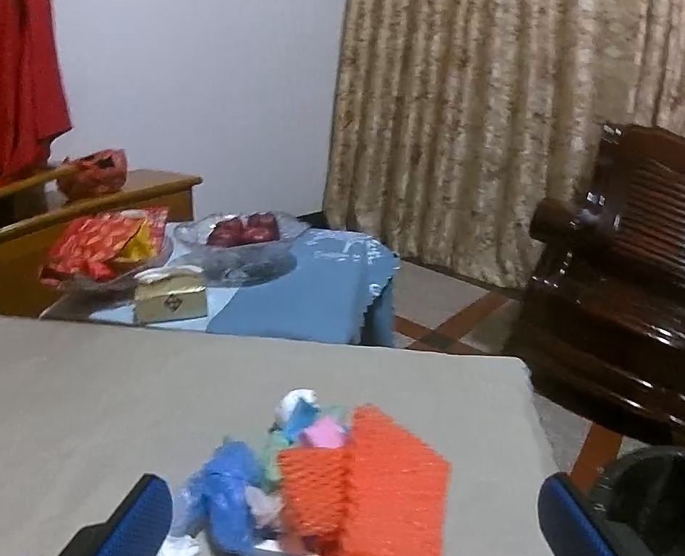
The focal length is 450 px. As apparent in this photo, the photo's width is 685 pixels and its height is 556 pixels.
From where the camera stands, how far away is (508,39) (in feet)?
6.237

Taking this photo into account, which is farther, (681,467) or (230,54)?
(230,54)

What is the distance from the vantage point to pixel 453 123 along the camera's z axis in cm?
219.8

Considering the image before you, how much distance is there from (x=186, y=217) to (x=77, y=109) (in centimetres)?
67.9

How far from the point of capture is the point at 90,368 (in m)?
0.532

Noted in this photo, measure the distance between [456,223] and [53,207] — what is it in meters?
1.890

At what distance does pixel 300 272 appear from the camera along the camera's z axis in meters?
0.876

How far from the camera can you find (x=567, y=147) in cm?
184.2

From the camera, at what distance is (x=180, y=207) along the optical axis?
4.969 feet

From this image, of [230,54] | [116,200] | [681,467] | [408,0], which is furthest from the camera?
[408,0]

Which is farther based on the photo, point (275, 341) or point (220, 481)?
point (275, 341)

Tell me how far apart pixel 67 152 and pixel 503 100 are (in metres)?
1.970

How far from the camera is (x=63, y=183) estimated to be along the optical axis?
4.166ft

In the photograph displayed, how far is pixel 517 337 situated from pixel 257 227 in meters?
0.948

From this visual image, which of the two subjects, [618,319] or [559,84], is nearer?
[618,319]

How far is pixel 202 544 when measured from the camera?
0.303 meters

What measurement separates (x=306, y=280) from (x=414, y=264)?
5.588 feet

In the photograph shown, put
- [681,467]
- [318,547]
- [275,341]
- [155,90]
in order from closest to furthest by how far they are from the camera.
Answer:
[318,547]
[681,467]
[275,341]
[155,90]

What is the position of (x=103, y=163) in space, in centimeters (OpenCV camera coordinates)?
(-80.5, -42.1, 133.3)

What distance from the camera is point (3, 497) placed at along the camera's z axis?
12.18 inches

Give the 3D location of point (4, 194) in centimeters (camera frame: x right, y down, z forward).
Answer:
(-92.4, -27.8, 95.6)

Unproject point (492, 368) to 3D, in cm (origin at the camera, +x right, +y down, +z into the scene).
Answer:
(20.9, 12.1, 58.3)

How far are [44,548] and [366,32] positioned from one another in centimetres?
272.8
